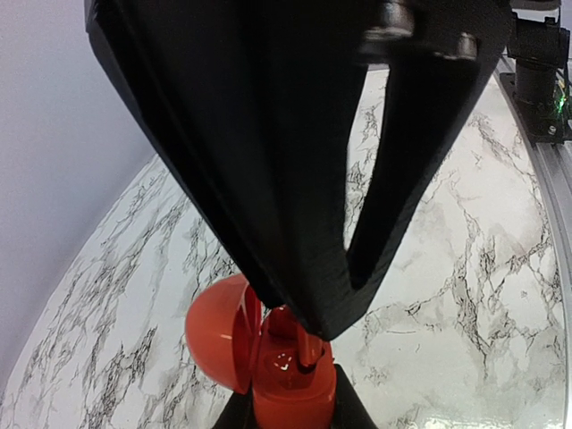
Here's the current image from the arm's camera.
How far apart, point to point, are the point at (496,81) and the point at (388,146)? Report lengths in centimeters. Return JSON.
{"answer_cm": 50.2}
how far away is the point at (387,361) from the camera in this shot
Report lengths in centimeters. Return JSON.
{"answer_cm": 20.0}
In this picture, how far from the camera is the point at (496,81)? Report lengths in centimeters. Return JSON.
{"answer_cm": 38.1}
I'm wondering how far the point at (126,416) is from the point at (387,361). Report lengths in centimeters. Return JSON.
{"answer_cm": 25.8}
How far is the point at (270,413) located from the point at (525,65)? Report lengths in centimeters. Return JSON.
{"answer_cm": 46.1}
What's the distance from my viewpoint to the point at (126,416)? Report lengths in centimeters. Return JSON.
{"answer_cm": 23.0}
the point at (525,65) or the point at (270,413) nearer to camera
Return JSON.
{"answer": "point at (270,413)"}
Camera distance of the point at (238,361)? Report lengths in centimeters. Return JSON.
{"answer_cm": 6.4}
